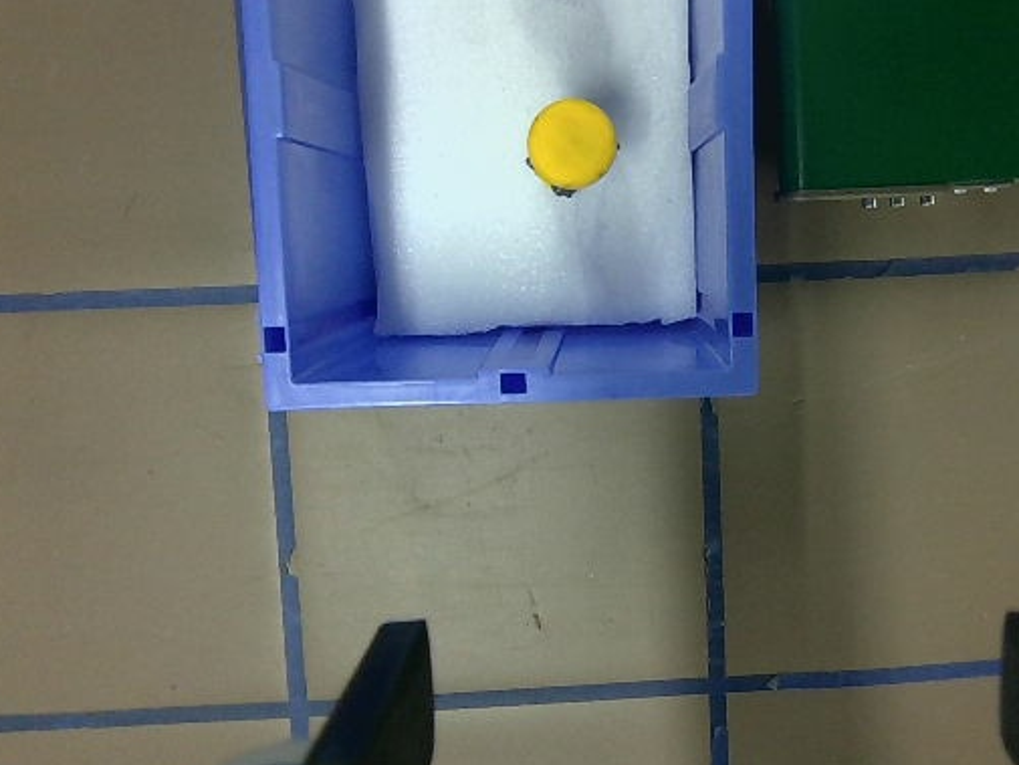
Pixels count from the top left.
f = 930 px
Determine the physical width of the yellow button. (in mm) Roughly is fine. Number only.
=> 38
So how far away from us is the yellow button in this picture in mm? Roughly is fine. Number only.
=> 409
